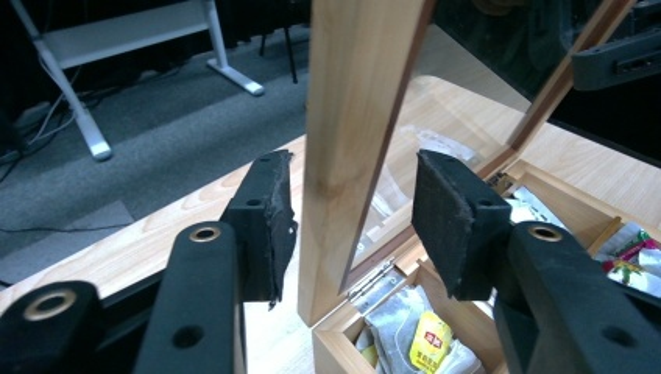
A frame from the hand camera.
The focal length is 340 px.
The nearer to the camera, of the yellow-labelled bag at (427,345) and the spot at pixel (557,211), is the yellow-labelled bag at (427,345).
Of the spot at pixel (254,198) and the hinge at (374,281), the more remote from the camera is the hinge at (374,281).
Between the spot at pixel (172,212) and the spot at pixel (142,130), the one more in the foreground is the spot at pixel (172,212).
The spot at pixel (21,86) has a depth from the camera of 152.6 cm.
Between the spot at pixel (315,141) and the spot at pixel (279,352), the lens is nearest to the spot at pixel (315,141).
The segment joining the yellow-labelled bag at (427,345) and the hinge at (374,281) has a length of 4.7 cm.
